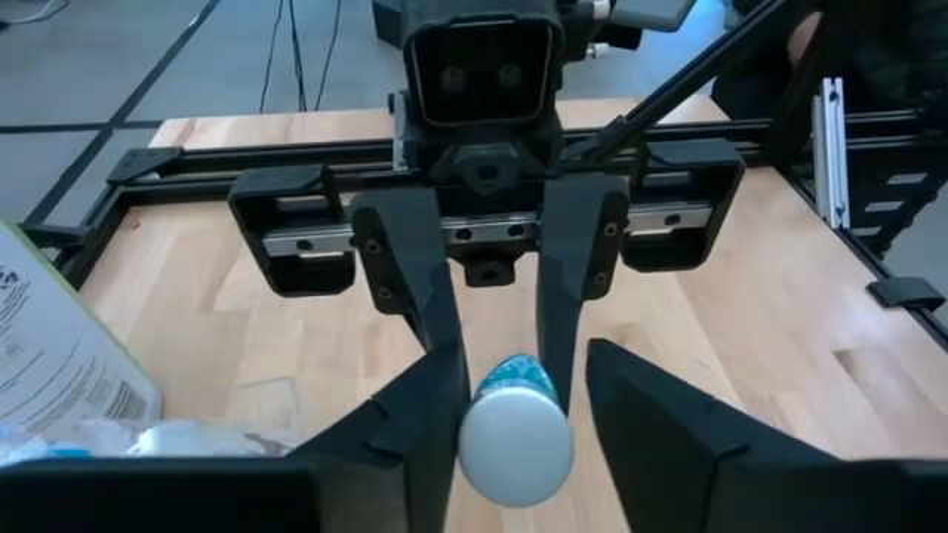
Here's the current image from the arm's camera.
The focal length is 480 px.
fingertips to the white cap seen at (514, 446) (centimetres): left 0; down 1; back 2
